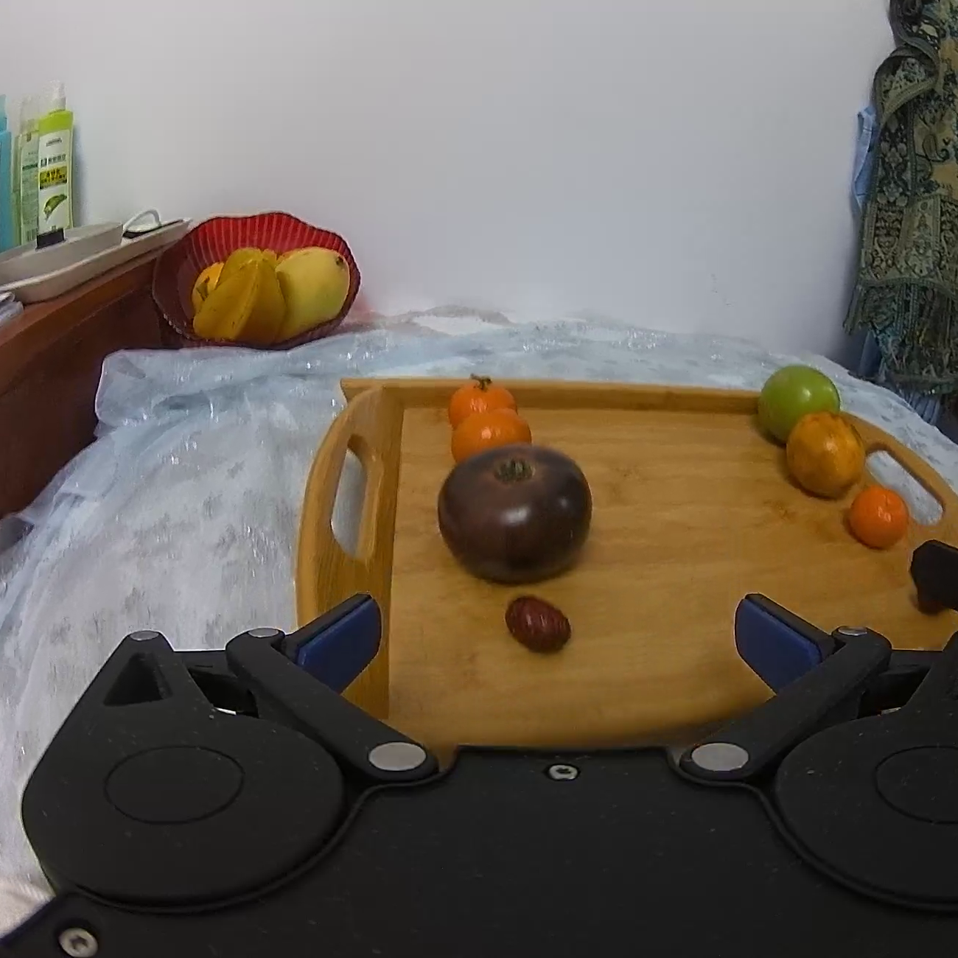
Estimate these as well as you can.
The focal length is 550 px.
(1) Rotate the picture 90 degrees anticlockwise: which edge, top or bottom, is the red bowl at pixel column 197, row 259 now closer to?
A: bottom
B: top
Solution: A: bottom
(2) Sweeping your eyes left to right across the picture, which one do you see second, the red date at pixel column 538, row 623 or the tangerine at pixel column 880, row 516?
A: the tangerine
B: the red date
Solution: A: the tangerine
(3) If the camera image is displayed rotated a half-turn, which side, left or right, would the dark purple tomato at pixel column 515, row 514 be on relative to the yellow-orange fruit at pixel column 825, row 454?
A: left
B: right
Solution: B: right
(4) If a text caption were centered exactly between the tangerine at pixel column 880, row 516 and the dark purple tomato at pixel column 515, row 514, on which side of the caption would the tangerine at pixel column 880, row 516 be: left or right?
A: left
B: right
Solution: B: right
